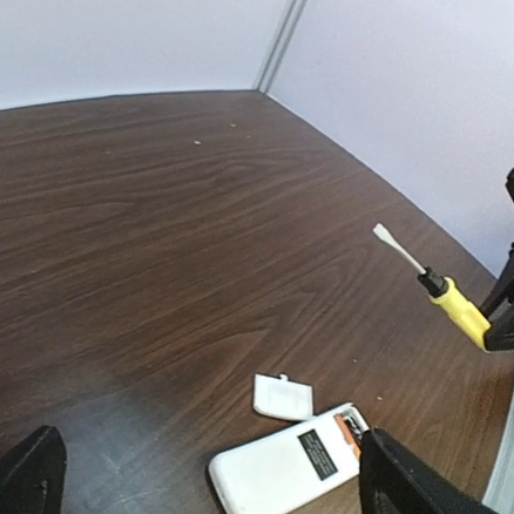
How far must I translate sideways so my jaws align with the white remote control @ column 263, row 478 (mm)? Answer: Around 33 millimeters to the right.
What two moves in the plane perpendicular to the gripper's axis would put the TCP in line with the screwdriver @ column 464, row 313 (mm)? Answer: It's 169 millimeters to the right and 46 millimeters down.
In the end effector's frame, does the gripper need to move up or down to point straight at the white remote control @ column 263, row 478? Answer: Go down.
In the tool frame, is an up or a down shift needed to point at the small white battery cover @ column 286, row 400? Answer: The gripper should go down.
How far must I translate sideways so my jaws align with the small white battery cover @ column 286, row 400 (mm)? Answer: Around 58 millimeters to the right.
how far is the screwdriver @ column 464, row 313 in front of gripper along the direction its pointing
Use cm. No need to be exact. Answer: Approximately 13 centimeters.
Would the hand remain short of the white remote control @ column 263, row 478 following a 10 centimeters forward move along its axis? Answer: no
